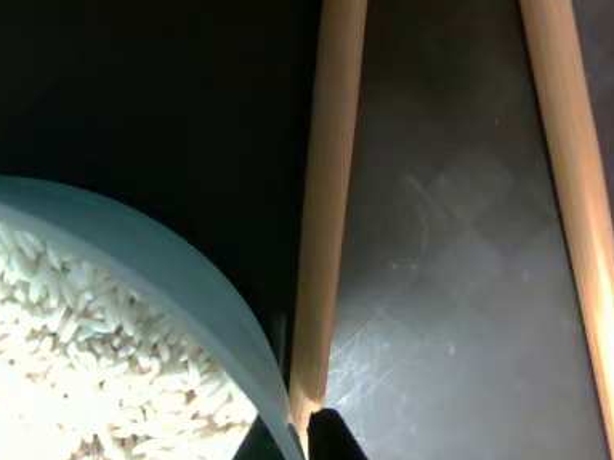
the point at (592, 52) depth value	9 centimetres.
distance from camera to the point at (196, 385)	10 centimetres.
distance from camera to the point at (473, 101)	9 centimetres.
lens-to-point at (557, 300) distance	11 centimetres.
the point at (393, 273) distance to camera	10 centimetres.
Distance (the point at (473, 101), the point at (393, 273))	4 centimetres.
